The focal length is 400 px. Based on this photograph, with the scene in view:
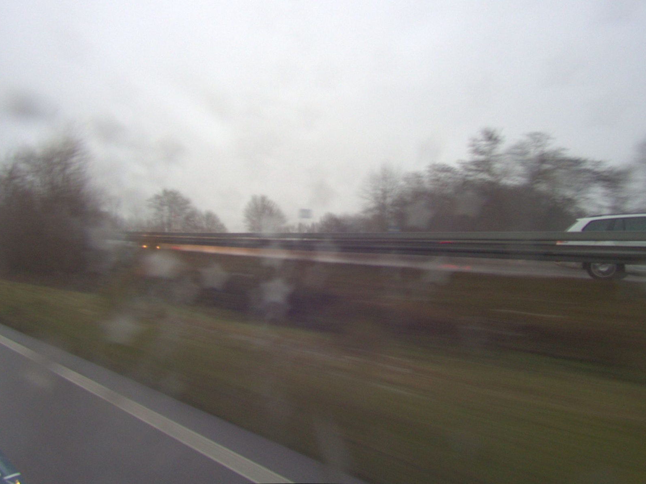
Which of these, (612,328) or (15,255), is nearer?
(612,328)

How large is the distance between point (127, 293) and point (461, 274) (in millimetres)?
9951

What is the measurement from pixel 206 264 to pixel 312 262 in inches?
179

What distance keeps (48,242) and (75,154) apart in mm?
4653

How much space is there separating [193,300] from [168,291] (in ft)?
6.88

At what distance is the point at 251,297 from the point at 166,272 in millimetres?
5664

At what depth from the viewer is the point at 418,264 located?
30.0 feet

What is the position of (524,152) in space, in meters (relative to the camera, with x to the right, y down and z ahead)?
(22.11, -9.62, 45.79)

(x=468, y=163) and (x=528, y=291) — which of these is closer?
(x=528, y=291)

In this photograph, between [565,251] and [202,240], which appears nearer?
[565,251]

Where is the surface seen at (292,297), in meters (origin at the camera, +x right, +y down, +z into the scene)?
(-0.73, 1.27, 9.45)

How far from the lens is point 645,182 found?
135ft

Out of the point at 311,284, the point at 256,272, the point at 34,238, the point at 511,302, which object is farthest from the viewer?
the point at 34,238

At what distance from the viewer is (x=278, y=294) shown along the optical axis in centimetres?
988

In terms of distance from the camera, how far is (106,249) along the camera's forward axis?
56.7 feet

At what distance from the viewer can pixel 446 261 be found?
8746mm

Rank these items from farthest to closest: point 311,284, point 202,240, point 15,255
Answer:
point 15,255, point 202,240, point 311,284

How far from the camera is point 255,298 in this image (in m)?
9.75

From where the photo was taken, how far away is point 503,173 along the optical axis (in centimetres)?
4224

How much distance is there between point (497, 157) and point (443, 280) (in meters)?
38.6

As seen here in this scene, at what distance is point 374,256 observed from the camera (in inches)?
395

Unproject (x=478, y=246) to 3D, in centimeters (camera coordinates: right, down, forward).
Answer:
(327, 9, 871)

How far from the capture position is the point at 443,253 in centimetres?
921
